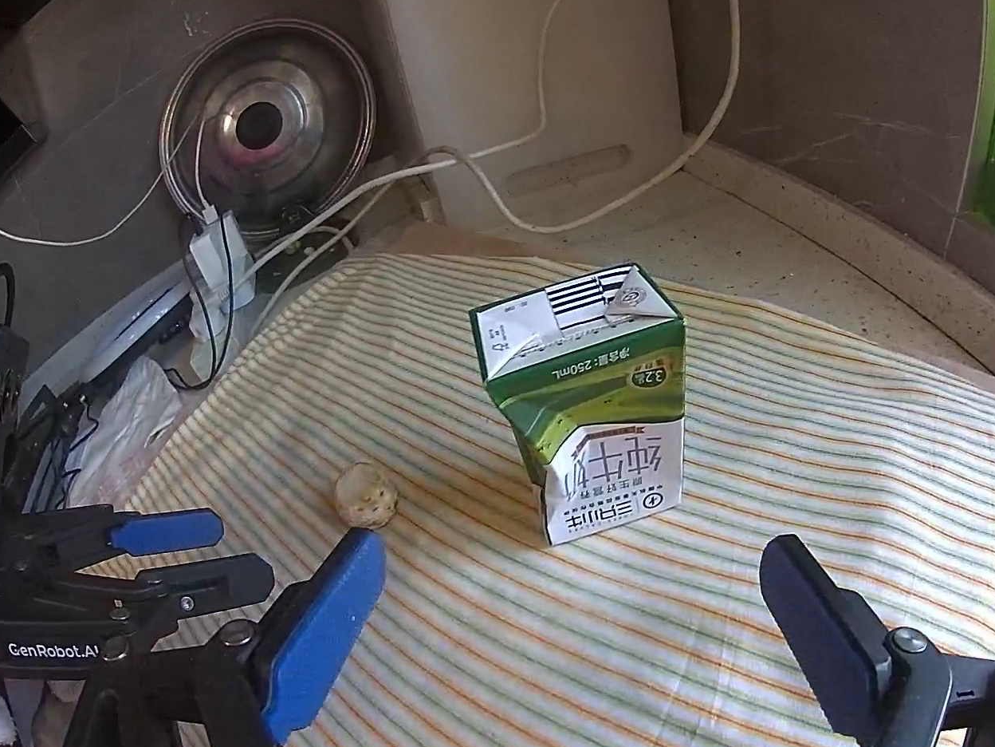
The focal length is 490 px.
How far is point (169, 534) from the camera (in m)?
0.162
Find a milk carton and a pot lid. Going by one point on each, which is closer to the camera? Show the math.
Milk carton: pixel (594, 410), depth ≈ 16.2 cm
Pot lid: pixel (267, 119), depth ≈ 45.0 cm
Compare the depths: 16.2 < 45.0
Closer: milk carton
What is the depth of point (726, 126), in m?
0.434
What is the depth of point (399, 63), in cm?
33.8
